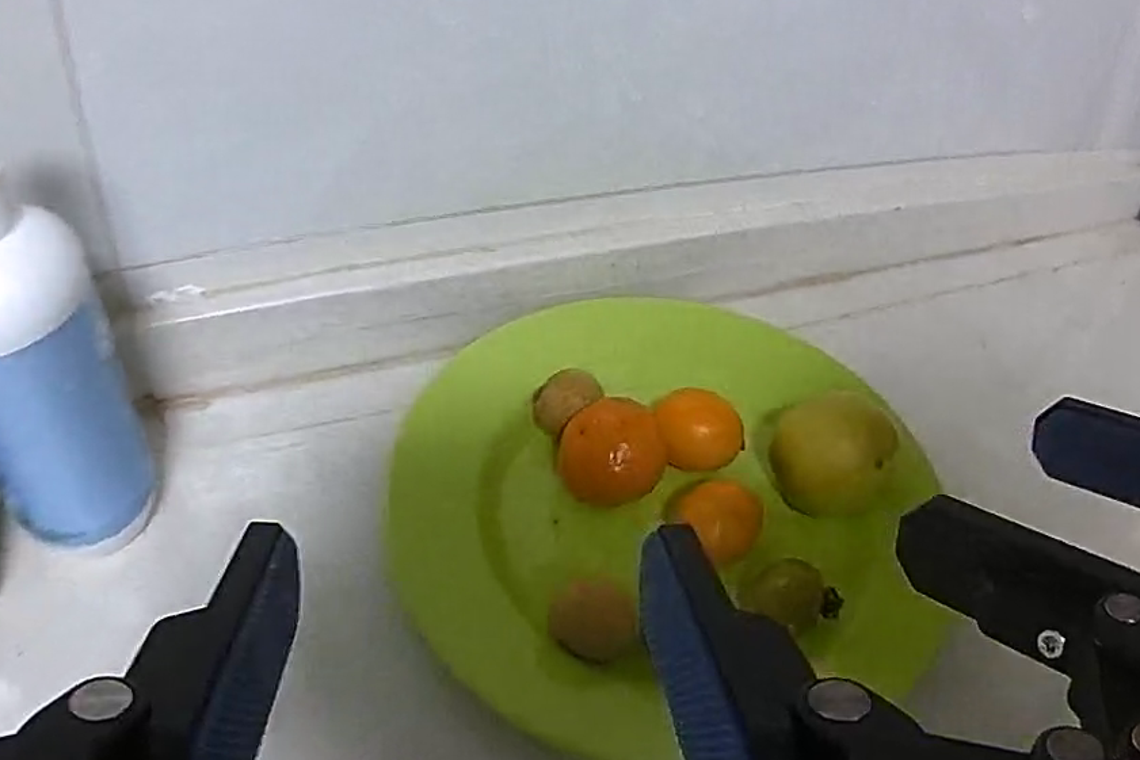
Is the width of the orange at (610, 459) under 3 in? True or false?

true

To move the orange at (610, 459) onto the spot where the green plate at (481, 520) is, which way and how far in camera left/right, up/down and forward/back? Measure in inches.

left 1.8 in, down 0.9 in, forward 0.3 in

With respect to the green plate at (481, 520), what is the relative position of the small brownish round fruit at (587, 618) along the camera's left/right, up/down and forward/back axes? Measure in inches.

right 1.3 in, down 0.9 in, back 1.9 in

